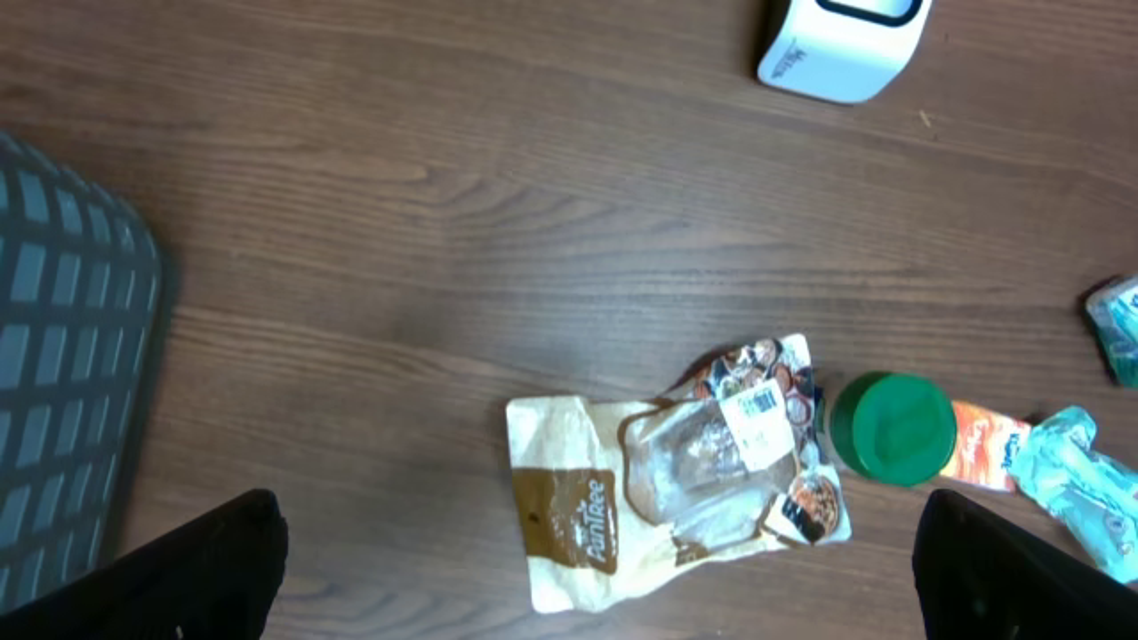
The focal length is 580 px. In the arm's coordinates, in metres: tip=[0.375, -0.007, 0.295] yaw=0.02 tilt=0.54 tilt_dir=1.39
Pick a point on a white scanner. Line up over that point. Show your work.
White scanner: pixel (843, 43)
Going straight down, the gripper lands at: (518, 406)
Gap right in the image ≈ 0.206 m
Gap up in the image ≈ 0.235 m
Image right, in the arm's axes = (cos(yaw), sin(yaw)) = (cos(0.02), sin(0.02)) = (1.000, 0.020)
Image up, in the arm's axes = (-sin(yaw), cos(yaw)) = (-0.020, 1.000)
Move = gap right × image right + gap up × image up = 0.206 × (1.000, 0.020) + 0.235 × (-0.020, 1.000) = (0.201, 0.239) m
New position = tip + move = (0.375, -0.007) + (0.201, 0.239) = (0.576, 0.232) m
Length of the move = √(0.201² + 0.239²) = 0.312 m
Already lined up (within 0.02 m)? 0.312 ≥ 0.02, so no
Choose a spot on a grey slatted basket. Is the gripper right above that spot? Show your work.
Grey slatted basket: pixel (84, 265)
Going straight down, the gripper lands at: (518, 406)
Gap right in the image ≈ -0.210 m
Gap up in the image ≈ 0.071 m
Image right, in the arm's axes = (cos(yaw), sin(yaw)) = (cos(0.02), sin(0.02)) = (1.000, 0.020)
Image up, in the arm's axes = (-sin(yaw), cos(yaw)) = (-0.020, 1.000)
Move = gap right × image right + gap up × image up = -0.210 × (1.000, 0.020) + 0.071 × (-0.020, 1.000) = (-0.211, 0.067) m
New position = tip + move = (0.375, -0.007) + (-0.211, 0.067) = (0.164, 0.060) m
Length of the move = √((-0.211)² + 0.067²) = 0.221 m
Lined up (within 0.02 m)? 0.221 ≥ 0.02, so no
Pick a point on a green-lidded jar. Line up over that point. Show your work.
Green-lidded jar: pixel (891, 418)
Going straight down, the gripper lands at: (518, 406)
Gap right in the image ≈ 0.214 m
Gap up in the image ≈ -0.004 m
Image right, in the arm's axes = (cos(yaw), sin(yaw)) = (cos(0.02), sin(0.02)) = (1.000, 0.020)
Image up, in the arm's axes = (-sin(yaw), cos(yaw)) = (-0.020, 1.000)
Move = gap right × image right + gap up × image up = 0.214 × (1.000, 0.020) + (-0.004) × (-0.020, 1.000) = (0.214, 0.000) m
New position = tip + move = (0.375, -0.007) + (0.214, 0.000) = (0.589, -0.007) m
Length of the move = √(0.214² + 0.000²) = 0.214 m
Already lined up (within 0.02 m)? 0.214 ≥ 0.02, so no
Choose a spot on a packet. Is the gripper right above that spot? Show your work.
Packet: pixel (673, 482)
Going straight down, the gripper lands at: (518, 406)
Gap right in the image ≈ 0.103 m
Gap up in the image ≈ -0.052 m
Image right, in the arm's axes = (cos(yaw), sin(yaw)) = (cos(0.02), sin(0.02)) = (1.000, 0.020)
Image up, in the arm's axes = (-sin(yaw), cos(yaw)) = (-0.020, 1.000)
Move = gap right × image right + gap up × image up = 0.103 × (1.000, 0.020) + (-0.052) × (-0.020, 1.000) = (0.104, -0.050) m
New position = tip + move = (0.375, -0.007) + (0.104, -0.050) = (0.479, -0.057) m
Length of the move = √(0.104² + (-0.050)²) = 0.115 m
Lined up (within 0.02 m)? 0.115 ≥ 0.02, so no
